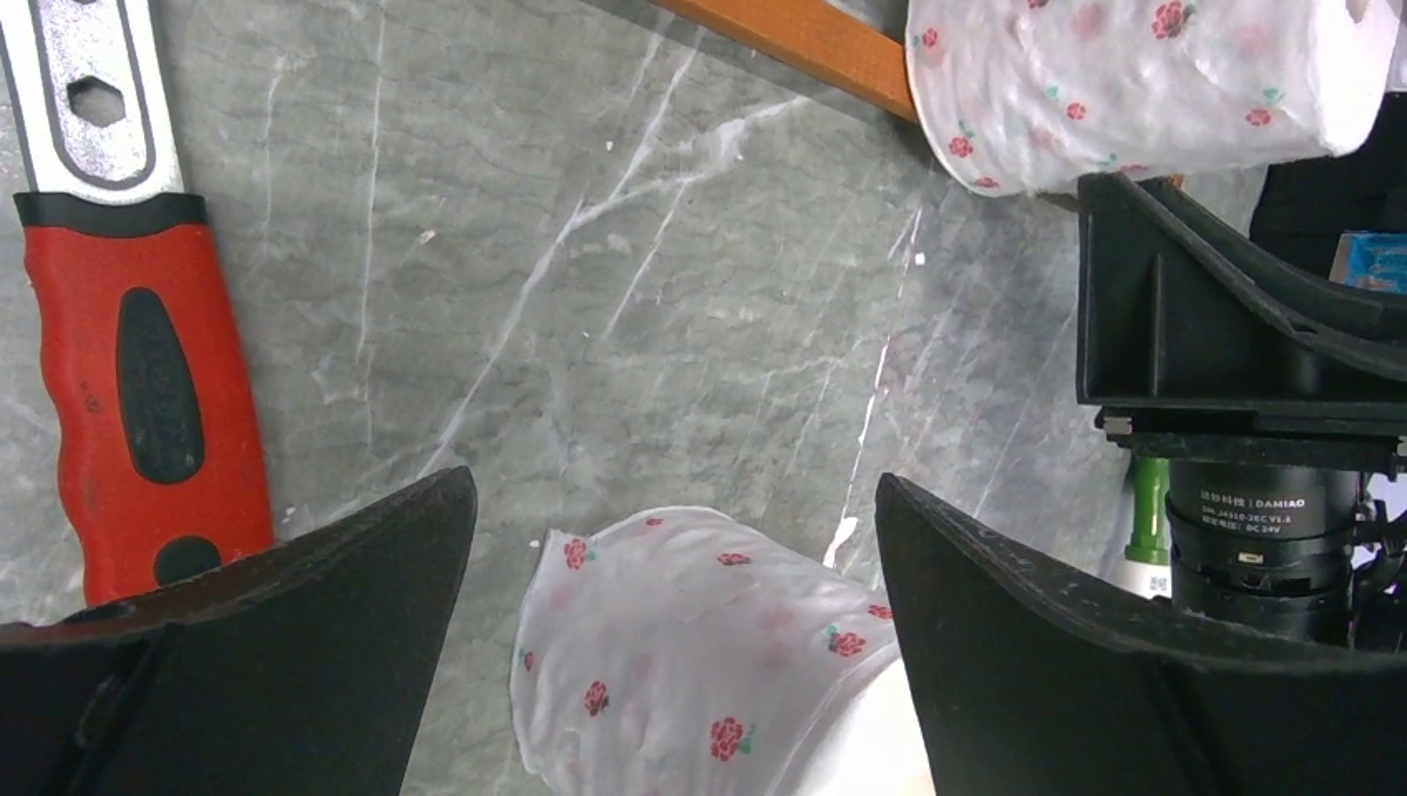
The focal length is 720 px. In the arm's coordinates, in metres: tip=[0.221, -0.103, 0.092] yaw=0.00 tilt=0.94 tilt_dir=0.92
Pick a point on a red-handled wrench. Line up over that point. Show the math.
Red-handled wrench: at (163, 490)
Where the gripper would land: (501, 418)
Error right in the image ≈ -0.083 m
Error up in the image ≈ -0.002 m
Image right, in the arm's axes = (cos(yaw), sin(yaw)) = (cos(0.00), sin(0.00)) = (1.000, 0.000)
Image up, in the arm's axes = (-sin(yaw), cos(yaw)) = (0.000, 1.000)
Move = error right · image right + error up · image up = -0.083 · (1.000, 0.000) + (-0.002) · (0.000, 1.000) = (-0.083, -0.002) m
New position = tip + move = (0.221, -0.103) + (-0.083, -0.002) = (0.138, -0.105) m
Length of the move = √((-0.083)² + (-0.002)²) = 0.083 m
Lined up already (within 0.02 m)? 0.083 ≥ 0.02, so no
